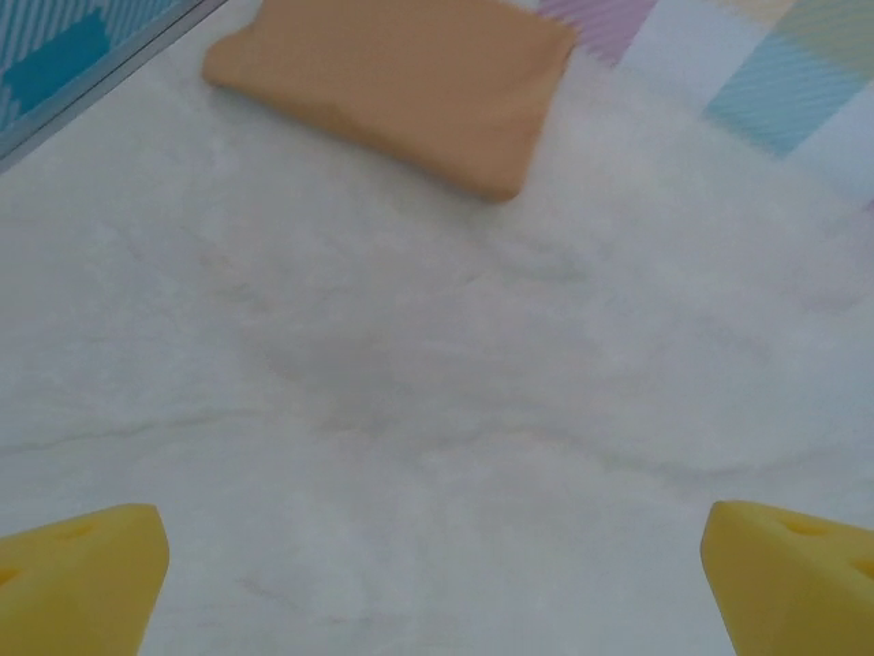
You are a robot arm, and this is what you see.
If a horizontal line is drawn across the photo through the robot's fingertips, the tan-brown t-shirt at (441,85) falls above it.
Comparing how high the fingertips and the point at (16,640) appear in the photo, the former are higher.
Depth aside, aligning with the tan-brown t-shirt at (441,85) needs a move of 0.9 cm to the right and 6.2 cm up.
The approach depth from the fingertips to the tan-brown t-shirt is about 34.6 cm.
